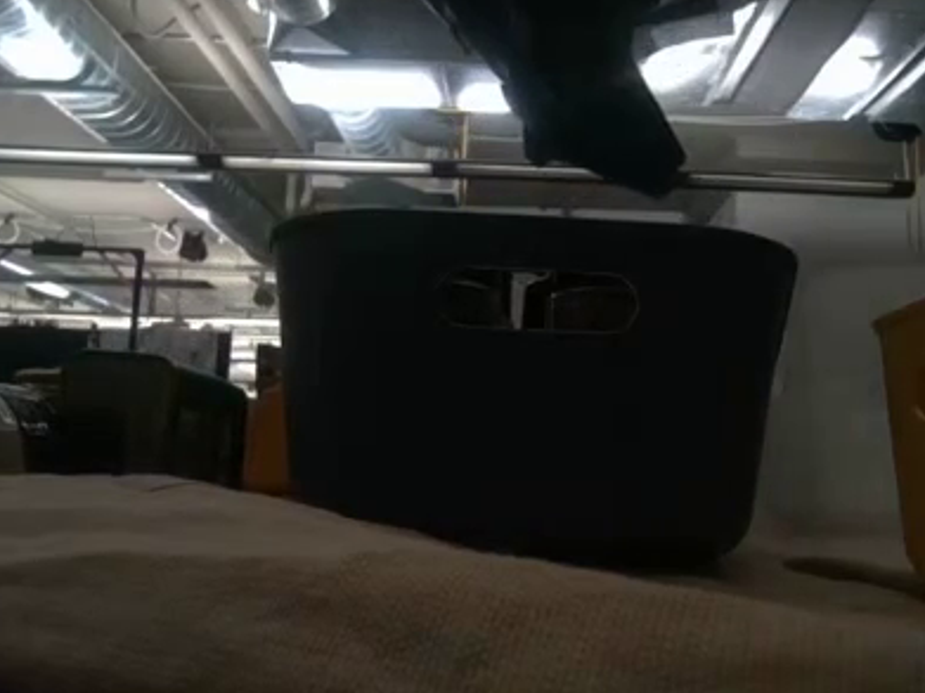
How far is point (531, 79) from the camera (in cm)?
43.6
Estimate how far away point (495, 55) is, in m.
0.41
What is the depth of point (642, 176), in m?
0.43
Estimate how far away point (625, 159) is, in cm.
43.3
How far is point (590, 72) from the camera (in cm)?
38.4
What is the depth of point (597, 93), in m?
0.38
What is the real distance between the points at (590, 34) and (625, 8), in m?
0.02
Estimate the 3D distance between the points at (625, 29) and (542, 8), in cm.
6.5
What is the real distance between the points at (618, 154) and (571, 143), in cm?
2.8
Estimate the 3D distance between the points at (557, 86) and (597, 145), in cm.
7.2
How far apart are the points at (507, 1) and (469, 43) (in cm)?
9.9
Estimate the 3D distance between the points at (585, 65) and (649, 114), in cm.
4.0
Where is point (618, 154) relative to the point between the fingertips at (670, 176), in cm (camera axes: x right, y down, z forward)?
-2.5, -1.8, 2.4
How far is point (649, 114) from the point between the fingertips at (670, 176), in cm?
3.9
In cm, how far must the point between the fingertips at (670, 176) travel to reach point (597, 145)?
5.1
